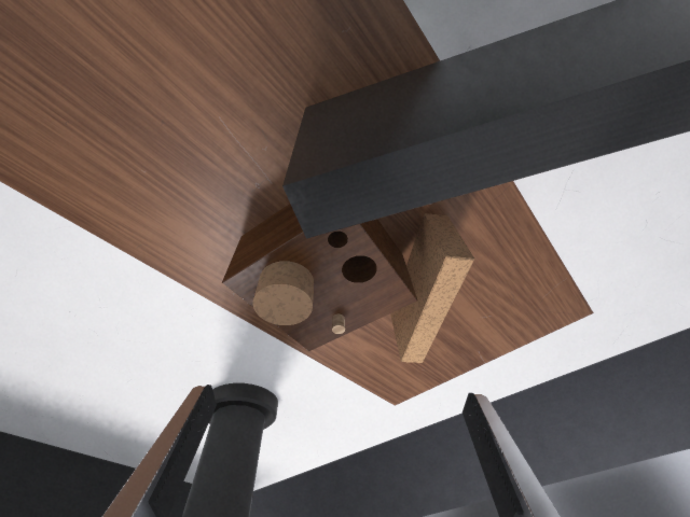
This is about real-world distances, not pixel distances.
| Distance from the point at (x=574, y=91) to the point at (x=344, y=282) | 6 inches |
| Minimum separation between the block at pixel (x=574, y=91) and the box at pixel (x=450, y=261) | 3 inches |
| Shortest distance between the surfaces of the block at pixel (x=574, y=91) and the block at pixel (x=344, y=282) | 1 inch |
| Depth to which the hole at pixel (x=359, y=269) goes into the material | 1 inch |
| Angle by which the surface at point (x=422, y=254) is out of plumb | 0° |
